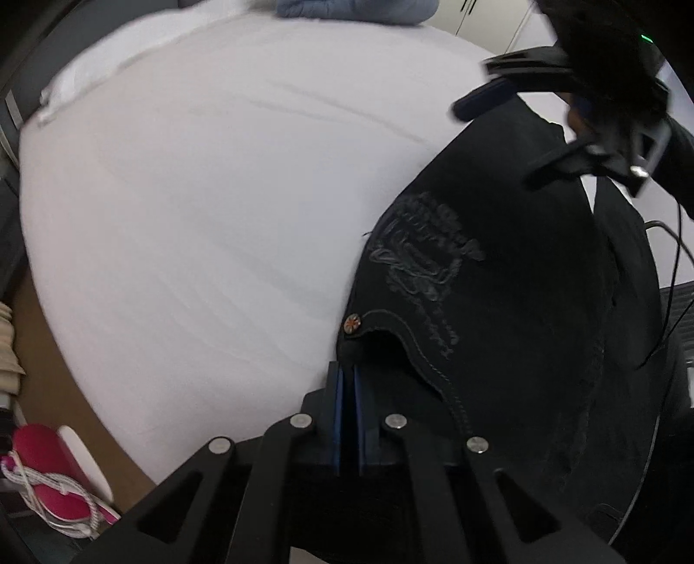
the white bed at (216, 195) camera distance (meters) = 0.16
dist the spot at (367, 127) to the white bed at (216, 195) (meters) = 0.15
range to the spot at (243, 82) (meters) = 0.23
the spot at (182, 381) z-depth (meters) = 0.12
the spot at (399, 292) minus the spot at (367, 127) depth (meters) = -0.08
